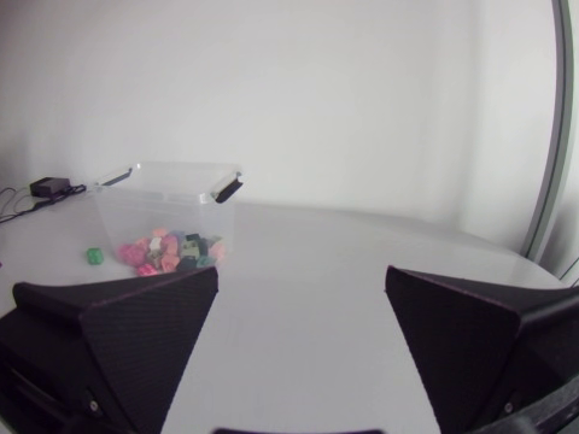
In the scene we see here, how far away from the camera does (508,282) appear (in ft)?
1.44

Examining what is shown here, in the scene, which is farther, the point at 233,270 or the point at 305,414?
the point at 233,270

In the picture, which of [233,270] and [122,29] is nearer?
[233,270]

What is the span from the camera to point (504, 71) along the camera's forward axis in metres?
0.54

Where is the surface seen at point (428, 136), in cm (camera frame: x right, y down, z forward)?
(39.0, -22.3, 67.7)

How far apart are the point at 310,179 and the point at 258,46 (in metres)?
0.41

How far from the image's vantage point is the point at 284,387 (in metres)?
0.29

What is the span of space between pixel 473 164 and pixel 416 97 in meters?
0.27

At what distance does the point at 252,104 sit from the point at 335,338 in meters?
0.63

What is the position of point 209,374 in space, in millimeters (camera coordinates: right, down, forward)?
(-104, 201, 299)

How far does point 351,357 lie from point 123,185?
0.56 m

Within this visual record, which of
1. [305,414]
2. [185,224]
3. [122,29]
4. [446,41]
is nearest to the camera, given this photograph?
[305,414]

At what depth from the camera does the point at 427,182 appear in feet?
2.40

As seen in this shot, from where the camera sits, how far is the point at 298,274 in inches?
20.10

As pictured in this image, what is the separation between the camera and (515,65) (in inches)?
20.51

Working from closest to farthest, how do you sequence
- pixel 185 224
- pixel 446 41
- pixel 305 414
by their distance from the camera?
pixel 305 414 → pixel 185 224 → pixel 446 41

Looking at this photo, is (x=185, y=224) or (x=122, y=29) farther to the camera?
(x=122, y=29)

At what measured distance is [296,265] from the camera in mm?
537

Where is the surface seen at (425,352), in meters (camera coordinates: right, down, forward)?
(0.045, 0.047, 0.077)

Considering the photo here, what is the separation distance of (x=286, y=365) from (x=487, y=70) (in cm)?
87.6

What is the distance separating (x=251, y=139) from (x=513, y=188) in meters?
0.86

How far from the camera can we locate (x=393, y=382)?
0.934 ft

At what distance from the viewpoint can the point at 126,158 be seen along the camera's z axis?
0.86 meters
